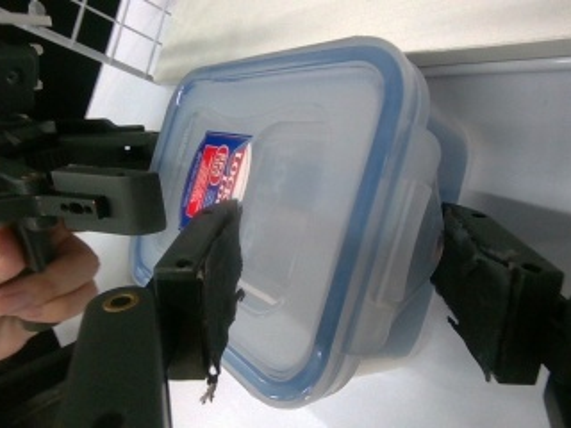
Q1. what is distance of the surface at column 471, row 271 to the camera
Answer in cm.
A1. about 7.7cm

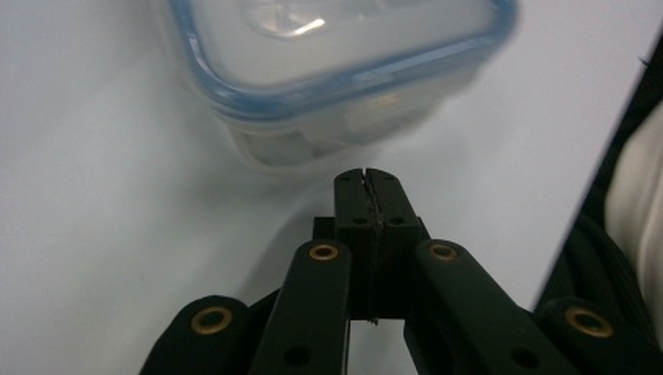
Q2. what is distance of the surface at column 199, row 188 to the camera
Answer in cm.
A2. about 12.0cm

